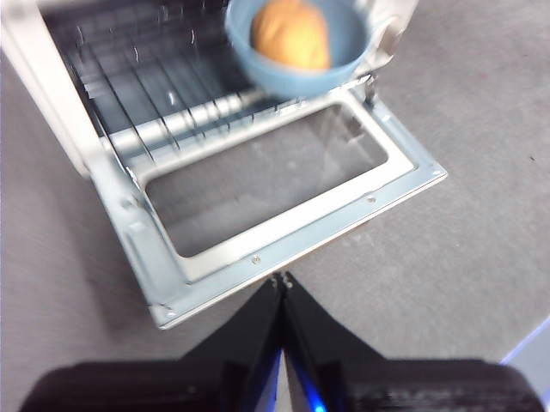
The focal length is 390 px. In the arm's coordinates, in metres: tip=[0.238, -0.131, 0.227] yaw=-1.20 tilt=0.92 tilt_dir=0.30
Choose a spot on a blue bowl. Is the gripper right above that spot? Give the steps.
Blue bowl: pixel (285, 81)
Spot straight below the gripper: (257, 391)
Error right in the image ≈ 0.012 m
Error up in the image ≈ 0.207 m
Image right, in the arm's axes = (cos(yaw), sin(yaw)) = (cos(-1.20), sin(-1.20)) = (0.362, -0.932)
Image up, in the arm's axes = (-sin(yaw), cos(yaw)) = (0.932, 0.362)
Move = error right × image right + error up × image up = 0.012 × (0.362, -0.932) + 0.207 × (0.932, 0.362) = (0.197, 0.064) m
Goal = tip + move = (0.238, -0.131) + (0.197, 0.064) = (0.435, -0.067) m
Length of the move = √(0.197² + 0.064²) = 0.207 m
Lined up (within 0.02 m)? 0.207 ≥ 0.02, so no
